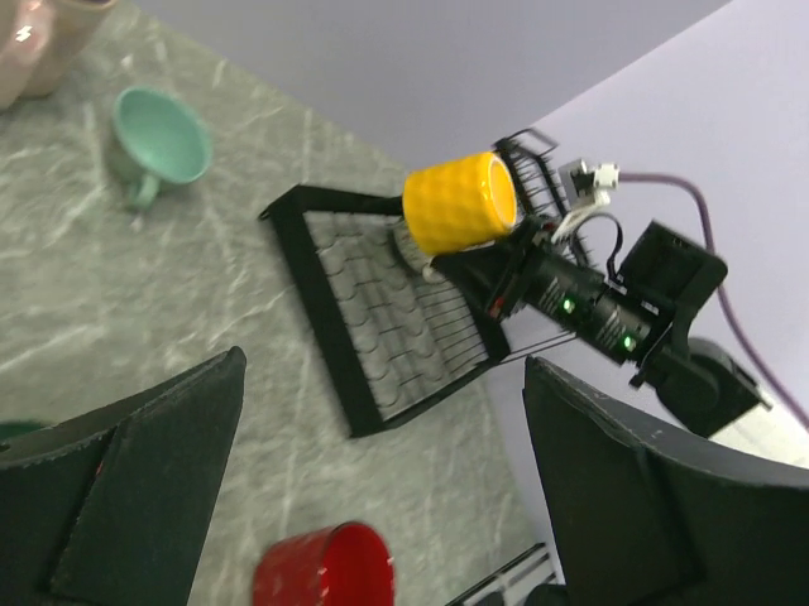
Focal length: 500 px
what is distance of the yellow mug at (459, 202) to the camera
45.6 cm.

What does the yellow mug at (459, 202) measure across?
10.8 cm.

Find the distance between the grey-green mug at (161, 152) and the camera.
47.0 cm.

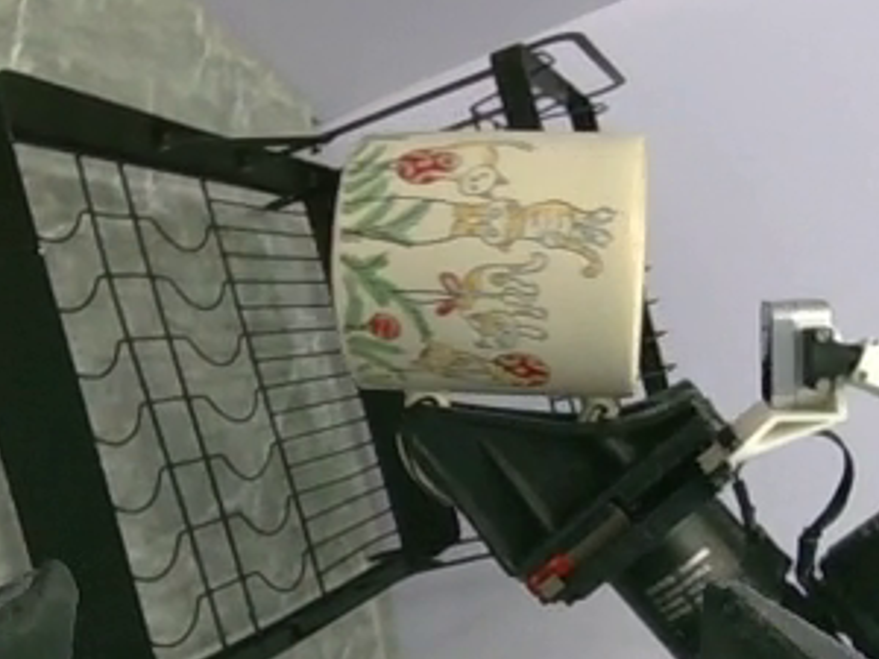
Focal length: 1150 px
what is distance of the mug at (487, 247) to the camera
40.3 cm.

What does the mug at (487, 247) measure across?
11.0 cm.

